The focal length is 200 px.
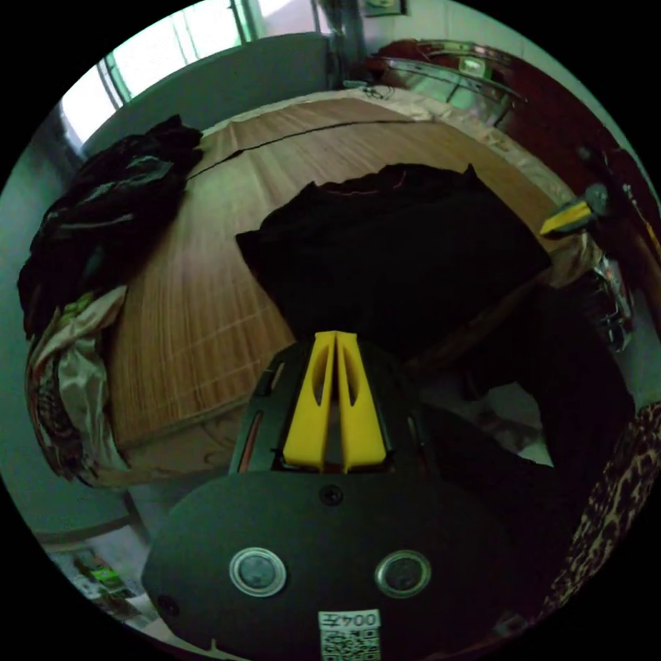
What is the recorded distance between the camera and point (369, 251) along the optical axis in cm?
30.8

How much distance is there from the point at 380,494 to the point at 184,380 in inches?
13.28

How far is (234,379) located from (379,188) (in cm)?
46.6

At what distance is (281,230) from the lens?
13.37 inches

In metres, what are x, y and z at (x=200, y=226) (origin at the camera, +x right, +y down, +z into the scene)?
(-0.315, -0.256, 0.392)

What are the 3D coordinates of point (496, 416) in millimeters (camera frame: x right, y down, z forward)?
(698, 354, 619)

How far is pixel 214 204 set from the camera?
41.7 cm

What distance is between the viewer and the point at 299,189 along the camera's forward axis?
0.40 metres

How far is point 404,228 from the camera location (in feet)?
1.05

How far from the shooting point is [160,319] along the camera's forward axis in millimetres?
314

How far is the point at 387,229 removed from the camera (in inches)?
12.70

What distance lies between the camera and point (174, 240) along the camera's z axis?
1.280 ft

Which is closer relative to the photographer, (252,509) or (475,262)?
(252,509)

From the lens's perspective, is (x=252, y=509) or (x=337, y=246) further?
(x=337, y=246)

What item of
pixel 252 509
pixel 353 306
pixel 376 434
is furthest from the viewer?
pixel 353 306

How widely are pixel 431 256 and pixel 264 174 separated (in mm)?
482

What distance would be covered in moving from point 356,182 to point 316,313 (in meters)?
0.33

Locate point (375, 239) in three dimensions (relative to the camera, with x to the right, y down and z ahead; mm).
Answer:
(76, -155, 317)

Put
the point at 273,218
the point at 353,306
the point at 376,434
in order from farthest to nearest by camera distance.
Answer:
the point at 273,218
the point at 353,306
the point at 376,434

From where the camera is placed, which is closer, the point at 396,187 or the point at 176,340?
the point at 176,340

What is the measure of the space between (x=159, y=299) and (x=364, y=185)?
0.51m

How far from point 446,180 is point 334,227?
329 millimetres

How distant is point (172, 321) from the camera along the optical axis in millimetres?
308
